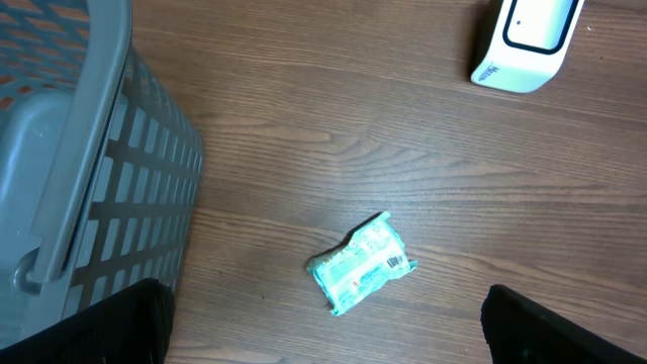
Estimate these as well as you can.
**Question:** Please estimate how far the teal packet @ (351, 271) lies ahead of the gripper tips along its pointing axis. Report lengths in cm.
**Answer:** ~22.8 centimetres.

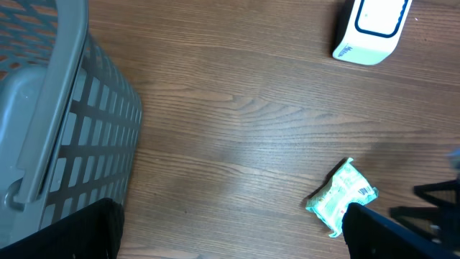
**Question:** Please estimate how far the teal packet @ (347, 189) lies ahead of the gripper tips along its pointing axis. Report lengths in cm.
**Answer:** ~24.2 centimetres.

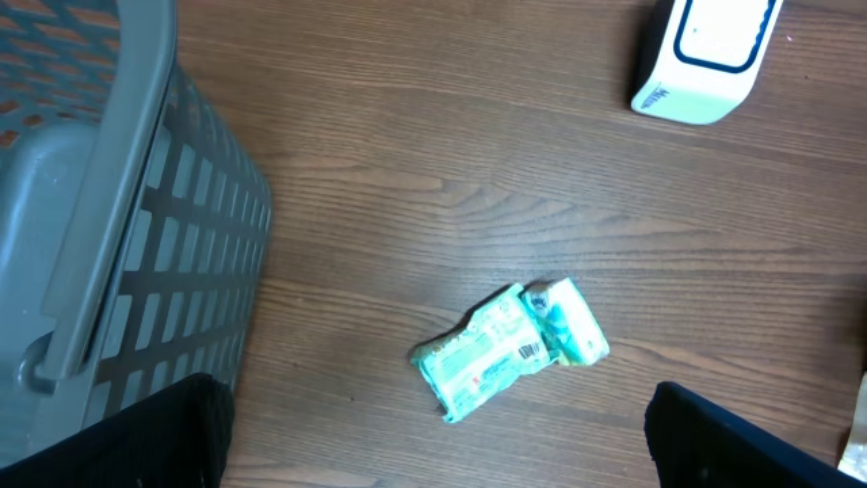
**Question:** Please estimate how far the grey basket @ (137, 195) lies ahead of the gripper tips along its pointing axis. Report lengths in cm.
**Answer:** ~7.7 centimetres.

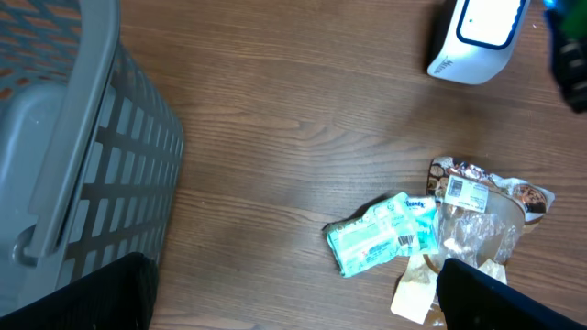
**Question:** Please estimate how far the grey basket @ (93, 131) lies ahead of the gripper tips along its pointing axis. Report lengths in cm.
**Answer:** ~7.7 centimetres.

